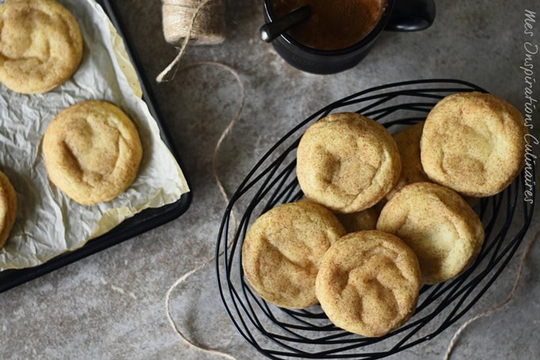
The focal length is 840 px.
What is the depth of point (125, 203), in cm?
66.6
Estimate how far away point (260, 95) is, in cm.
69.5
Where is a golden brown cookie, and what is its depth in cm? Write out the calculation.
Position in the image: (434, 228)
Opposite edges: (397, 193), (470, 264)
Size in pixels = sqrt((470 - 397)^2 + (264 - 193)^2) = 102 px
True size ≈ 7.2 cm
Distance from the camera = focal length * true size / size in pixels = 840 * 7.2 / 102 = 59.3 cm
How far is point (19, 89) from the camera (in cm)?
66.3
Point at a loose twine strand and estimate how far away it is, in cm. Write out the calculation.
Position in the image: (169, 76)
Opposite edges: (198, 349), (207, 0)
Size in pixels = sqrt((207 - 198)^2 + (349 - 0)^2) = 349 px
True size ≈ 28.6 cm
Distance from the camera = focal length * true size / size in pixels = 840 * 28.6 / 349 = 68.8 cm
